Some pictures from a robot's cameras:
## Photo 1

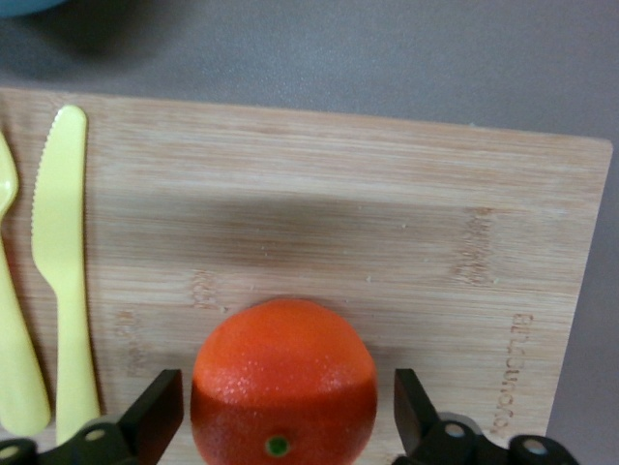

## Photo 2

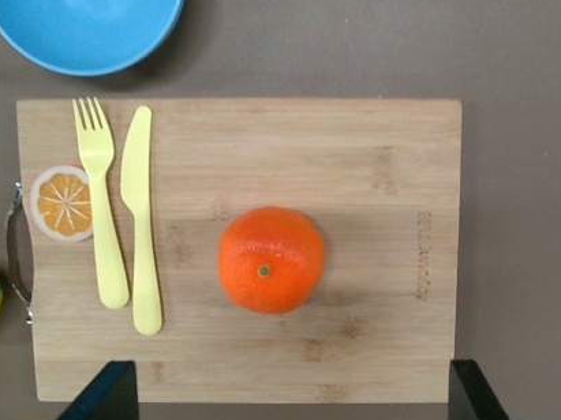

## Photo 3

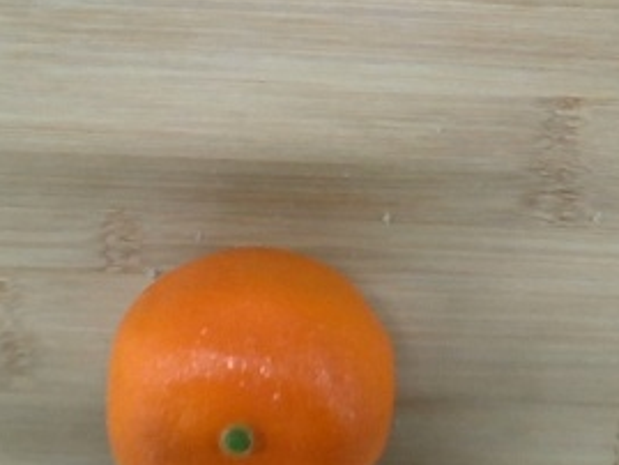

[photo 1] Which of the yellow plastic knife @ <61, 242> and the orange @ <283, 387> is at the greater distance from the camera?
yellow plastic knife
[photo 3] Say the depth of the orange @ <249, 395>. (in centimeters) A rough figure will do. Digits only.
21
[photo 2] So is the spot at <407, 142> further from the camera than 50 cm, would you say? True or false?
False.
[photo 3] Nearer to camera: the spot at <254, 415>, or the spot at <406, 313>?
spot at <254, 415>
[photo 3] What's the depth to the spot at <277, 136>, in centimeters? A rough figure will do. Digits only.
25
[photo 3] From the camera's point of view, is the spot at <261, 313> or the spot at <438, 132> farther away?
spot at <438, 132>
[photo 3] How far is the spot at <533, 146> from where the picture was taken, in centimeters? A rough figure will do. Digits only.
25
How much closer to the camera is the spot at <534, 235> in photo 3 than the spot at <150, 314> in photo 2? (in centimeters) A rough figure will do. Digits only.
16
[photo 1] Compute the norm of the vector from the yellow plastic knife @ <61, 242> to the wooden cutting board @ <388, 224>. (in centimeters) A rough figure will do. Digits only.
14
